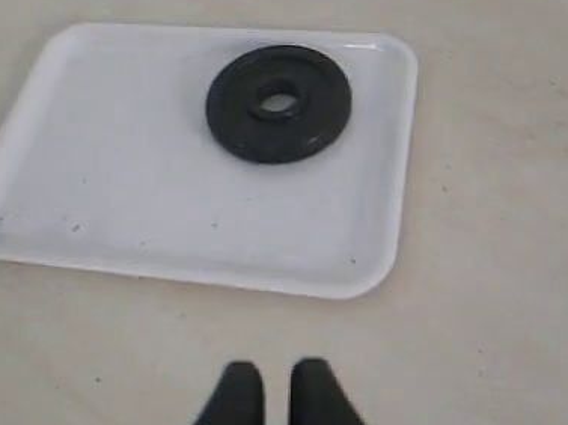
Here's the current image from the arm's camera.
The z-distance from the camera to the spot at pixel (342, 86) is 459 mm.
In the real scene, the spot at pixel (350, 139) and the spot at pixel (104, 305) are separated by 175 mm, point to point.
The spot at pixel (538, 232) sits 401 mm from the camera.
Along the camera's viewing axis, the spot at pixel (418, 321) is 380 mm out.
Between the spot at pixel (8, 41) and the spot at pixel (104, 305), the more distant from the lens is the spot at pixel (8, 41).
